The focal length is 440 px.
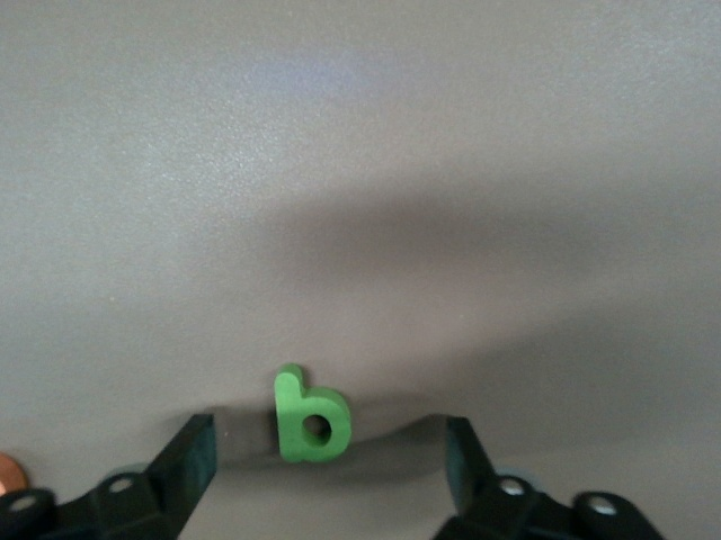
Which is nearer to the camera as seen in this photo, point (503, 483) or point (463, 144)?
point (503, 483)

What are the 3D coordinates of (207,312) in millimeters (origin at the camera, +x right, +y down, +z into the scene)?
(-52, 14, 145)

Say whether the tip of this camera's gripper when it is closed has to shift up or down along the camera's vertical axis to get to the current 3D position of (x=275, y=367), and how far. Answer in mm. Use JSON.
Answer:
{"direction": "up", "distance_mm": 27}

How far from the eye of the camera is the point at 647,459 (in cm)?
15.3

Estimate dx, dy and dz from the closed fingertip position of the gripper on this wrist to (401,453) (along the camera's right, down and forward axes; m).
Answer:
(0.024, 0.005, -0.010)

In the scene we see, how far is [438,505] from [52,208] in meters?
0.167

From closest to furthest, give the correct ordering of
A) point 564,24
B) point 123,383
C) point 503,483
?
point 503,483 < point 564,24 < point 123,383

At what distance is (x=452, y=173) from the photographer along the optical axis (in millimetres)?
137

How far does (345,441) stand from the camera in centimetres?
14.4

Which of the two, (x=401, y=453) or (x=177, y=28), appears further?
(x=401, y=453)

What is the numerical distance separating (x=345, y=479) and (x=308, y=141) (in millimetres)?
118

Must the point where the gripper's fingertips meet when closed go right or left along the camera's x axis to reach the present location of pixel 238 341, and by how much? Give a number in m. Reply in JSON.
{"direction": "left", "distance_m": 0.031}

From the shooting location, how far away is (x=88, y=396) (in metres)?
0.151

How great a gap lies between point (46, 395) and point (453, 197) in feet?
0.509

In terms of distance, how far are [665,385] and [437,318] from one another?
0.083m

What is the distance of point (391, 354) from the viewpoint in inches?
5.80

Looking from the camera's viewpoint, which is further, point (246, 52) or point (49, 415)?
point (49, 415)

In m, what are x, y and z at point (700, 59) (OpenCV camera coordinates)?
(0.102, -0.065, 0.131)

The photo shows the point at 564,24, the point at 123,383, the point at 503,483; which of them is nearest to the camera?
the point at 503,483

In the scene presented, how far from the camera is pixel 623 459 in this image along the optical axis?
6.04 inches

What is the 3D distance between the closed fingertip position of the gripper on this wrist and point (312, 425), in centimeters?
1.7

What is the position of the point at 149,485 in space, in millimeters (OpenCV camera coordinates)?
(-54, 54, 109)

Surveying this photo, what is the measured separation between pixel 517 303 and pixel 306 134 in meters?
0.087

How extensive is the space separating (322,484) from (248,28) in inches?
6.04

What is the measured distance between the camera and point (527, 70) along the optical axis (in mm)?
132

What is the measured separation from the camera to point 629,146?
136 mm

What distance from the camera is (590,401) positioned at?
15.0 centimetres
